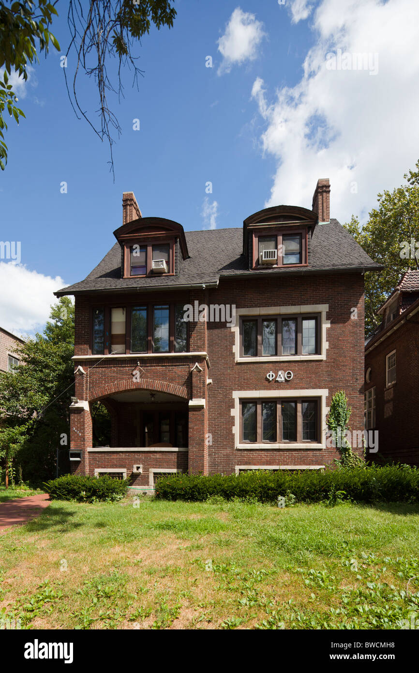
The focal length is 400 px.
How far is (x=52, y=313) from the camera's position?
28172 mm

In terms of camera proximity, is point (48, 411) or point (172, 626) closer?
point (172, 626)

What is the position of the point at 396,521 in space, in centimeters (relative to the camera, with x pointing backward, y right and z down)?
(-954, 445, 441)

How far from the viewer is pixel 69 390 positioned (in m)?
21.5

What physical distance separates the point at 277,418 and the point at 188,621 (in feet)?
34.5

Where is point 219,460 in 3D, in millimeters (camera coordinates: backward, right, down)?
(-15430, 382, 4764)

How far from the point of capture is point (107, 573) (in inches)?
271

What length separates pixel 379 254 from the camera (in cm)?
2830

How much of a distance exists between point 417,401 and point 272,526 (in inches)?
381

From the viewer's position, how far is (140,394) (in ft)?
55.2

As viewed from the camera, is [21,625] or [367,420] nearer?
[21,625]

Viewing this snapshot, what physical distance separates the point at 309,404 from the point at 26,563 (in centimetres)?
1102

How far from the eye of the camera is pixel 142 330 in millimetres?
16016

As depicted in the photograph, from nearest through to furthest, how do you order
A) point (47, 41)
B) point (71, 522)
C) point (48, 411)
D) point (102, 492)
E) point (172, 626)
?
point (47, 41) < point (172, 626) < point (71, 522) < point (102, 492) < point (48, 411)

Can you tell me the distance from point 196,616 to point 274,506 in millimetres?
6759

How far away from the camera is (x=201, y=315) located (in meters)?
15.4

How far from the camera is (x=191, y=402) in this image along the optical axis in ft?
48.6

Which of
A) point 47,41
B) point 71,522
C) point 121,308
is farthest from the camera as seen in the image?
point 121,308

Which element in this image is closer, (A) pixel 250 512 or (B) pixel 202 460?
(A) pixel 250 512

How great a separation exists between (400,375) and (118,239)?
1358cm

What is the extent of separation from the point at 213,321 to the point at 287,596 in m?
11.3

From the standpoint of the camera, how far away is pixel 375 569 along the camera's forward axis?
6742 mm

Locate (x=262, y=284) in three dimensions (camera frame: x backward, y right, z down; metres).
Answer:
(-16.16, 2.16, -2.10)
